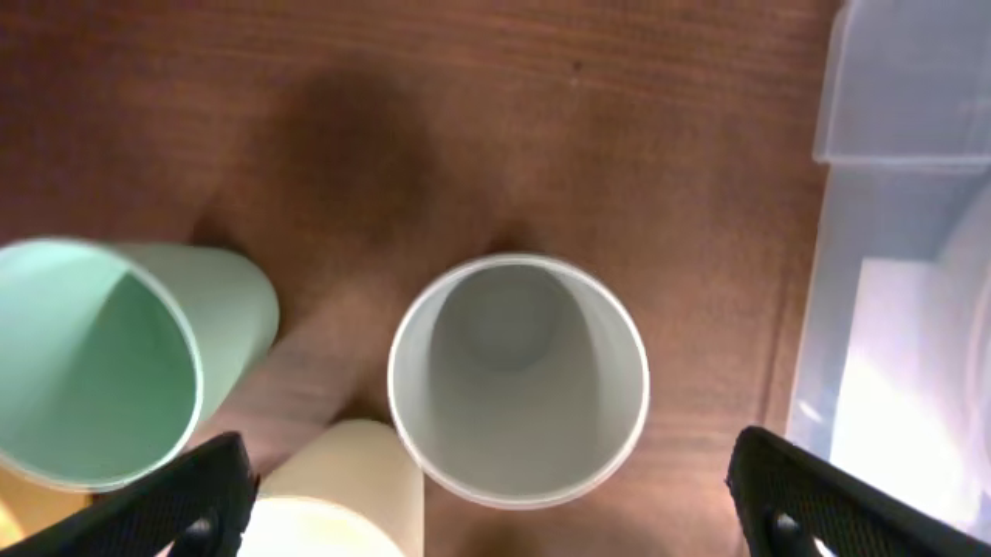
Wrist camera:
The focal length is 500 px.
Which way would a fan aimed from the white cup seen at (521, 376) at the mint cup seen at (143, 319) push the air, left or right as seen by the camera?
Left.
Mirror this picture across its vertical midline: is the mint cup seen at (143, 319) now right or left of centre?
Right.
